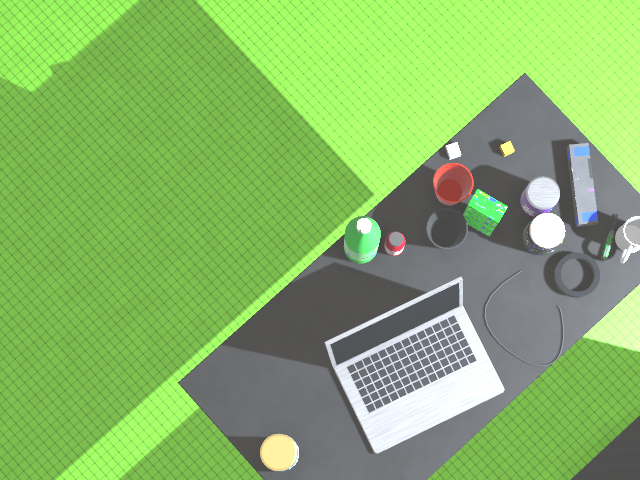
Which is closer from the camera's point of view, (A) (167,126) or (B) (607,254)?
(B) (607,254)

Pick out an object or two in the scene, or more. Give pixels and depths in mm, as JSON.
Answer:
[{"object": "laptop", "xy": [413, 367], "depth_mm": 3595}, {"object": "bottle", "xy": [361, 239], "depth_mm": 3418}]

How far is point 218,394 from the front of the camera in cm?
359.9

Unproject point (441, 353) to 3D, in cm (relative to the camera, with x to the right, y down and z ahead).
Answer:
(26.7, 24.9, 359.9)

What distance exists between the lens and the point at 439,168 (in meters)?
3.561

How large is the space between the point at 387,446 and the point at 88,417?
1.186 meters

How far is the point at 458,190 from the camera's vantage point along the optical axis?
12.015 ft

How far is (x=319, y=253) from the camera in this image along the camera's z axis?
14.863 ft

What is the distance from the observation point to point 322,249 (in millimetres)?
4532

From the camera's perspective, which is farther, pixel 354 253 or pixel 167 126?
pixel 167 126

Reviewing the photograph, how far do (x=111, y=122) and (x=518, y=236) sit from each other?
4.679 feet

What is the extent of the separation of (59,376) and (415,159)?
1151 mm

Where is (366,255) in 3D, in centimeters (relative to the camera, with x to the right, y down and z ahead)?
(10.0, 3.3, 352.5)

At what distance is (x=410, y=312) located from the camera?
11.405 ft

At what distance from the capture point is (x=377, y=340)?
11.666 ft

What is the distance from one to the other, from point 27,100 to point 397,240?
59.18 inches

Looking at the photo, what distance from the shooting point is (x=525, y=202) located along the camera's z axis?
11.783ft

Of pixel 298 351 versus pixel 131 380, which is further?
pixel 131 380
